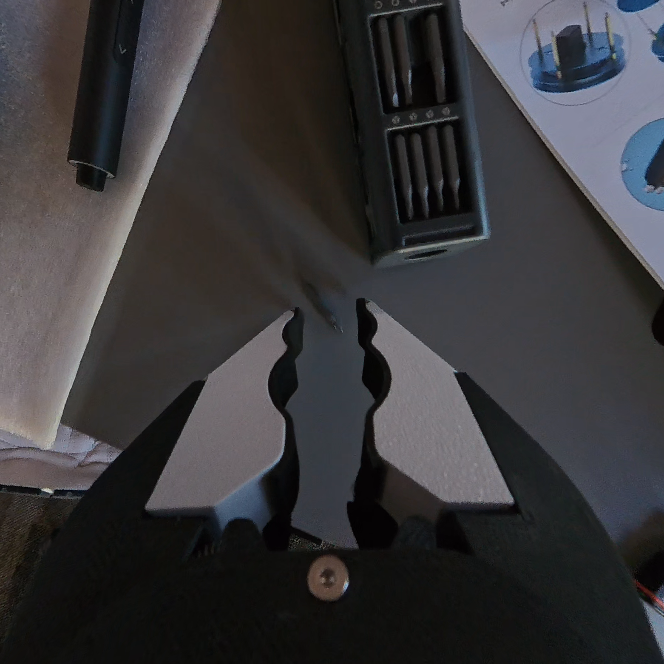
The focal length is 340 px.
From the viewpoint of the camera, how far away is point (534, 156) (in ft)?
0.507

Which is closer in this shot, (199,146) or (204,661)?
(204,661)

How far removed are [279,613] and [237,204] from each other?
0.149m

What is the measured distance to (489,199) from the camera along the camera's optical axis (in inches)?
6.11

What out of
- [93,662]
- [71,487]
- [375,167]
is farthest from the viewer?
[71,487]

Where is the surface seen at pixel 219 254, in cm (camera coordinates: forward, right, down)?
(15.6, -5.1, -3.5)

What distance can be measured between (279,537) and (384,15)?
217 mm

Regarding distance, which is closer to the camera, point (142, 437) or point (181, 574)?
point (181, 574)

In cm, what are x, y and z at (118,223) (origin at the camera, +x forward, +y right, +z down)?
(15.3, -9.4, -4.7)

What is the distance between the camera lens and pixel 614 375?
0.520 feet

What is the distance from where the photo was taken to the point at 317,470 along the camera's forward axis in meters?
0.160

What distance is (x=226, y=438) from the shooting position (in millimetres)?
76

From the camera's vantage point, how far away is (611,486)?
160mm

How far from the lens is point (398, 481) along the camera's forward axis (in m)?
0.068

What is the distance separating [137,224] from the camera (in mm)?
155

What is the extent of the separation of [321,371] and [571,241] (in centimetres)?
12.8

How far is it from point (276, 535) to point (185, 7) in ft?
0.792
